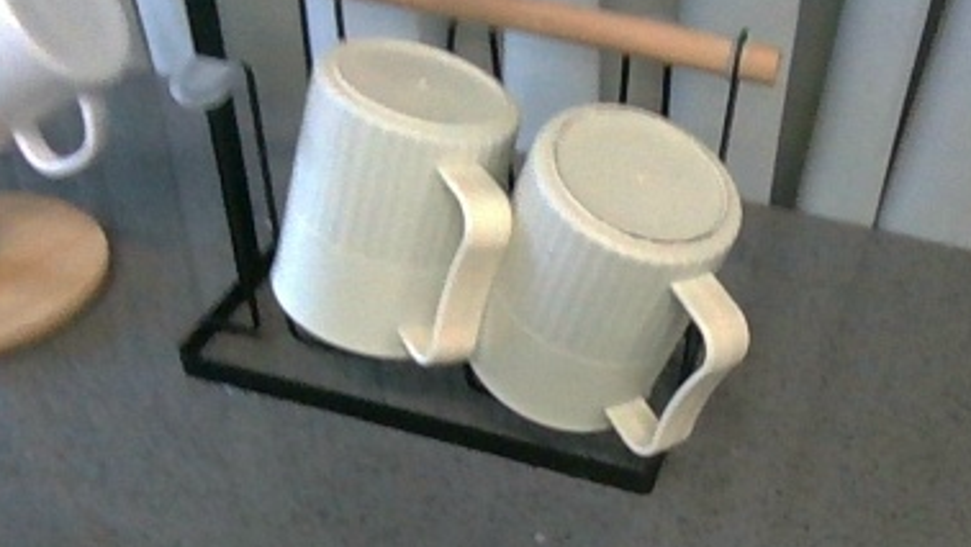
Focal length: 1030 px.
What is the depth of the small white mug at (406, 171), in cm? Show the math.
Actual size ~ 12.3 cm
Edge pixels: (370, 355), (431, 51)
Size in pixels = sqrt((431 - 370)**2 + (355 - 51)**2) = 310 px
Distance = focal length * actual size / size in pixels = 1030 * 12.3 / 310 = 40.9 cm
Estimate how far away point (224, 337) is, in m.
0.507
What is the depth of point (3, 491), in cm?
42.8
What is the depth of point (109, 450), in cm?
45.0
